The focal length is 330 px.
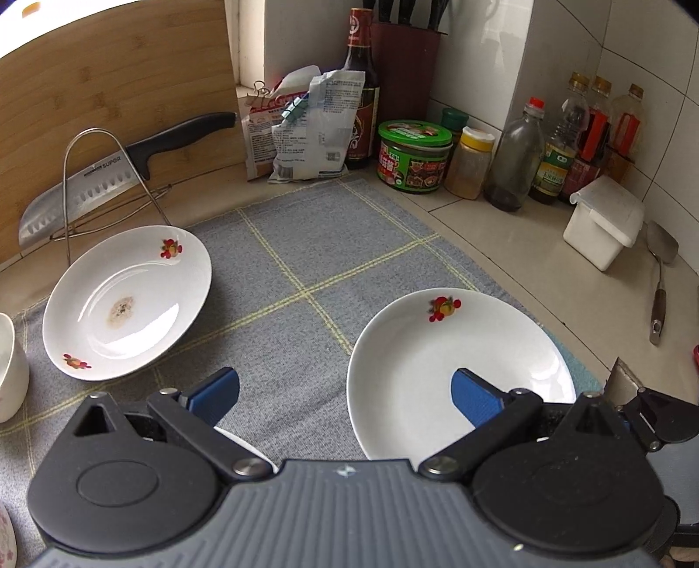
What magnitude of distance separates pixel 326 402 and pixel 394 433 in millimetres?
56

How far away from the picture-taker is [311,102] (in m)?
0.360

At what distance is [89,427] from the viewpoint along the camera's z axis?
69 millimetres

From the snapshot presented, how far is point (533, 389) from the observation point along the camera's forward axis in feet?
0.756

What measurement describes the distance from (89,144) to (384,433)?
40.0 centimetres

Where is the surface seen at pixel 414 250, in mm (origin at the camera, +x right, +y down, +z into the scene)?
(72, -45, 348)

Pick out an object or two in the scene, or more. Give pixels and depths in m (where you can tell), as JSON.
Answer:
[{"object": "cutting board", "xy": [122, 87], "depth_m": 0.241}, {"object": "spatula", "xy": [659, 284]}, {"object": "wire rack", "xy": [92, 183]}, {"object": "white box", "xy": [605, 223], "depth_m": 0.321}]

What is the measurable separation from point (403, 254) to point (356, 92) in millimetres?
221

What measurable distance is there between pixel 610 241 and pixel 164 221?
58.5 centimetres

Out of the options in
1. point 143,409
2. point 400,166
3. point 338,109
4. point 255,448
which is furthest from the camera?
point 400,166

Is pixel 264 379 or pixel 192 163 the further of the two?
pixel 192 163

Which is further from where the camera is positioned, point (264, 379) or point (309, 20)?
point (309, 20)

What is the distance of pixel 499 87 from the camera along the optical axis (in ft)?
1.173

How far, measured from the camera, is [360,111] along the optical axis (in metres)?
0.390

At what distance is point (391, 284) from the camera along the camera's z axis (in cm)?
31.3

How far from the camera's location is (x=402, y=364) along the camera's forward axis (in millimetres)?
251

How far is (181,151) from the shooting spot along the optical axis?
1.015 ft

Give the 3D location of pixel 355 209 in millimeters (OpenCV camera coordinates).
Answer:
(10, -100, 390)
